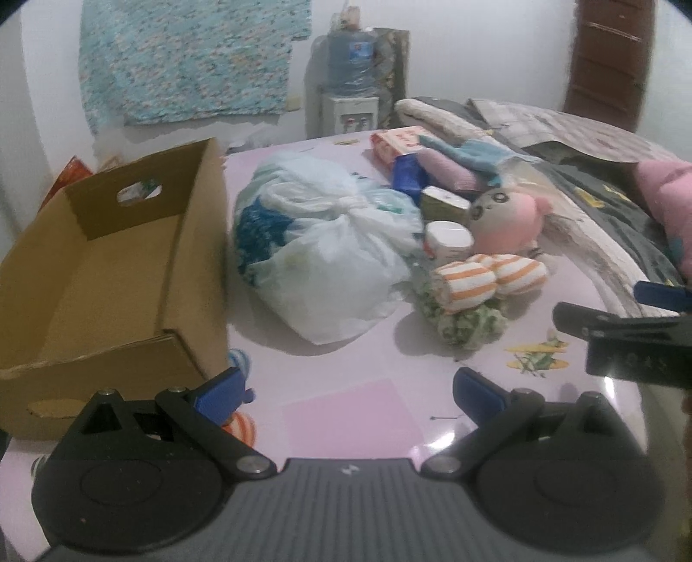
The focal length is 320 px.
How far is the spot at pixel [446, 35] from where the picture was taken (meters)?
That's 1.493 m.
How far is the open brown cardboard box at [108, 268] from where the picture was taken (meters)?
That's 0.391 m.
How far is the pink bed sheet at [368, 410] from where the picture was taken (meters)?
That's 0.272 m.
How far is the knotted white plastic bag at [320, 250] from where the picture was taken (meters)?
That's 0.288 m.
